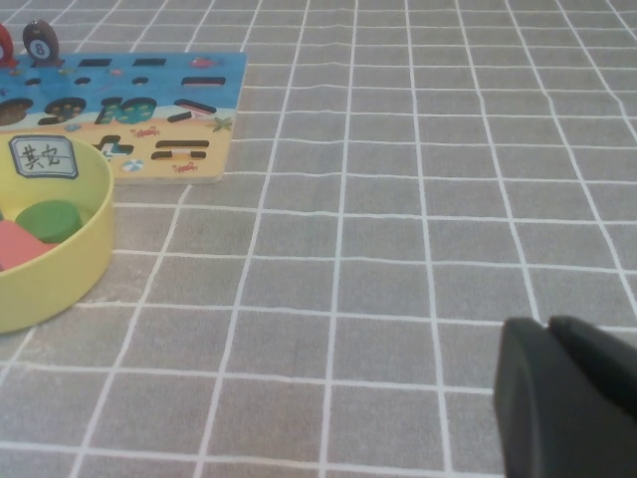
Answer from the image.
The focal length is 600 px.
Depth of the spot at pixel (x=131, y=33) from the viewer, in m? ~0.575 m
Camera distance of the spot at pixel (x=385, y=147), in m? ~0.413 m
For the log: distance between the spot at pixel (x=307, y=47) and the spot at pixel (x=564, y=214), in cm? ~28.9 cm
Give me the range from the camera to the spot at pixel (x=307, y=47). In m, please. ~0.537 m
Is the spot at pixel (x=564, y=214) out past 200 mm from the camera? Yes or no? Yes
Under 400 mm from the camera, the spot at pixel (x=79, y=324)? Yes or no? Yes
